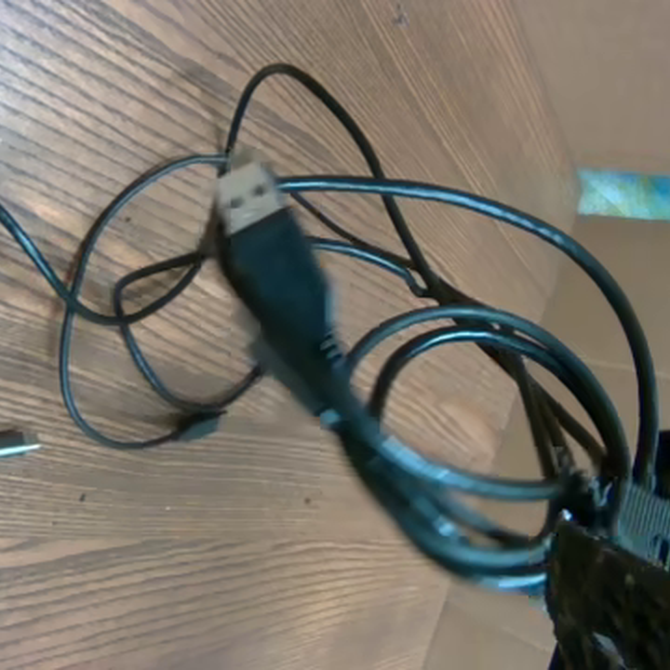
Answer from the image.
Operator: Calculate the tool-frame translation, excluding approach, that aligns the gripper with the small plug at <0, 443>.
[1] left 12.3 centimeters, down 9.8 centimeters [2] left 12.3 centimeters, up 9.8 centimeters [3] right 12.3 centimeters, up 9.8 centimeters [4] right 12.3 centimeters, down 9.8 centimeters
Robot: 1
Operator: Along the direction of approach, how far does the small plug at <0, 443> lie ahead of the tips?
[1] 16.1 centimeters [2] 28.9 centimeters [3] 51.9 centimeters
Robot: 1
